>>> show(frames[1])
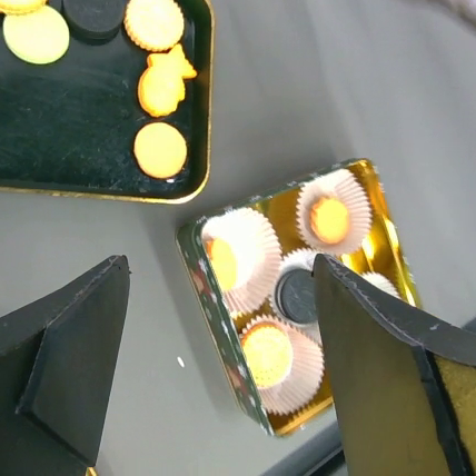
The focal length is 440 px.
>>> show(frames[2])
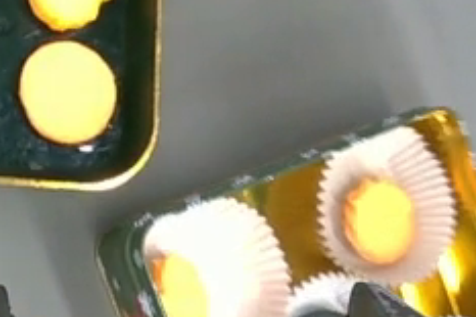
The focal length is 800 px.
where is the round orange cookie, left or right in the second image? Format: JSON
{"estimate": "left"}
